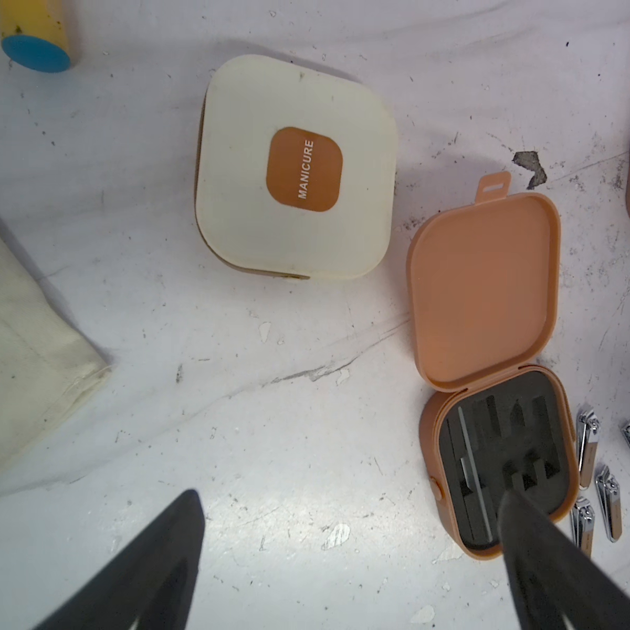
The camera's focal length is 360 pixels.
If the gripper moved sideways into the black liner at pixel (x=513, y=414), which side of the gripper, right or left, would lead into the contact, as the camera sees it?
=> Right.
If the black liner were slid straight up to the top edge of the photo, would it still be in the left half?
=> No.
